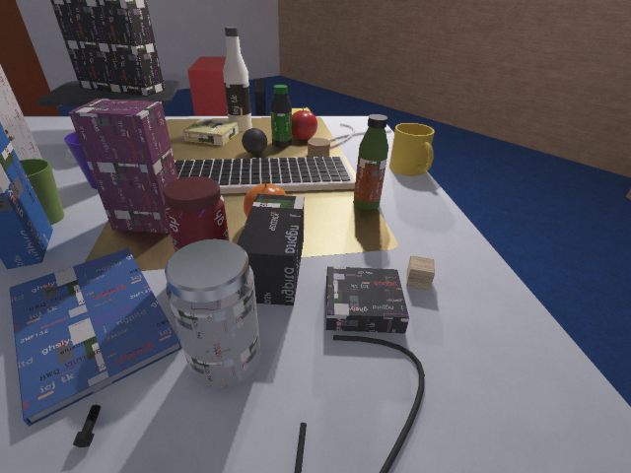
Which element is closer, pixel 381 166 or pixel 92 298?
pixel 92 298

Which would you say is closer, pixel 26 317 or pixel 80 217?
pixel 26 317

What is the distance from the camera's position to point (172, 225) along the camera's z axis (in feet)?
1.27

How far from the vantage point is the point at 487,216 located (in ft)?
6.27

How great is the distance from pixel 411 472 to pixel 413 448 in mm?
19

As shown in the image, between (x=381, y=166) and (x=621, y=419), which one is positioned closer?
(x=621, y=419)

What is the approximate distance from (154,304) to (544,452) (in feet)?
1.34

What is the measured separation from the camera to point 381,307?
38.8 centimetres

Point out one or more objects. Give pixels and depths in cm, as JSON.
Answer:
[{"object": "box", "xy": [365, 301], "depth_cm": 39.6}, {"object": "jar", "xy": [215, 310], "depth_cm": 26.7}, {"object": "bottle", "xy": [372, 164], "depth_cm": 56.0}]

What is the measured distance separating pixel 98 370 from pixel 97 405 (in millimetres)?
36

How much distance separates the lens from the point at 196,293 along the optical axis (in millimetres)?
258

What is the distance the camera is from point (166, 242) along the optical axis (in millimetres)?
514

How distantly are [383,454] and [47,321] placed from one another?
14.40 inches

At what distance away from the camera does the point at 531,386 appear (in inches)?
13.58

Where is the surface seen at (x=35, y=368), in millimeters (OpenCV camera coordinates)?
(-265, 125, 331)

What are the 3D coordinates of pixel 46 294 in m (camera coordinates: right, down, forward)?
(-0.314, 0.067, 0.408)

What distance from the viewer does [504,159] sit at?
2.58 m

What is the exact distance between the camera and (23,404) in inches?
11.90
